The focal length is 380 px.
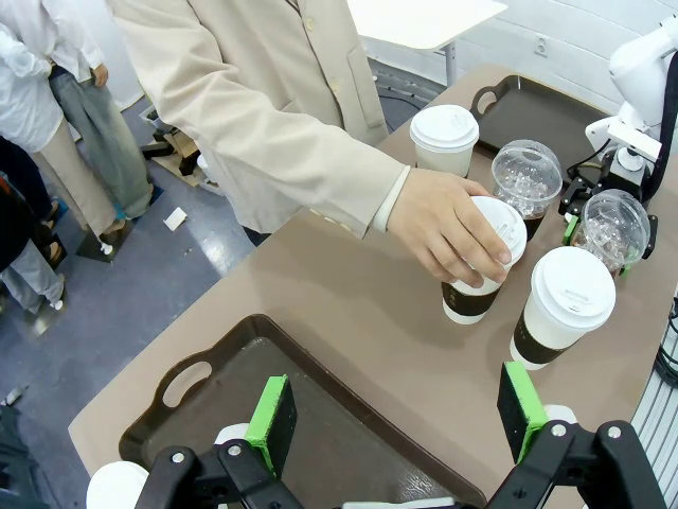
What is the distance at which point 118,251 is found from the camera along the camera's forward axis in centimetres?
188.6

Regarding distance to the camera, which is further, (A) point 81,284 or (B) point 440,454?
(A) point 81,284

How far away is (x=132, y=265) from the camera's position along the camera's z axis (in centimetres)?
181.4

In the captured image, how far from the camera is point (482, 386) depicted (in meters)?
0.431

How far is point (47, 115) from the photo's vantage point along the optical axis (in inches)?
49.59

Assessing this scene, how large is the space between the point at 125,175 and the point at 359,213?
1855mm

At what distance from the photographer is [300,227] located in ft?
2.017

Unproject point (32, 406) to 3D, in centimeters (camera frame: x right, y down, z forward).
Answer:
(-157.8, 75.4, 141.9)

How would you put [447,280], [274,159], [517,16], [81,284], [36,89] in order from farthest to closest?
[81,284]
[517,16]
[36,89]
[274,159]
[447,280]

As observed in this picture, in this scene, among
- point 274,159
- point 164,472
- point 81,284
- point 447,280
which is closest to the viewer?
point 164,472

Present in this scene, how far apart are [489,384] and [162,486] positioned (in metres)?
0.434

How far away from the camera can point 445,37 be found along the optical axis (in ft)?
3.146

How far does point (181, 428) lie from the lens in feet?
1.473

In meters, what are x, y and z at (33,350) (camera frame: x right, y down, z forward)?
(-1.691, 0.500, 1.606)

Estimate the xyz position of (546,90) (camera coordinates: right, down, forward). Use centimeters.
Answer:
(46.5, -37.9, 71.6)

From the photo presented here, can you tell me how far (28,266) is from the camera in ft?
4.900

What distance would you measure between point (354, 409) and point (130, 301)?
162.9 cm

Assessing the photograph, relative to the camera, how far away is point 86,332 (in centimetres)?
162.6

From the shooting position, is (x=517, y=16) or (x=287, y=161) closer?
(x=287, y=161)

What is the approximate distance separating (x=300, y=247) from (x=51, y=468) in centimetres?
172.7

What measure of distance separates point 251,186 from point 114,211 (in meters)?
1.656

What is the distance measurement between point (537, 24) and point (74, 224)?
2958mm
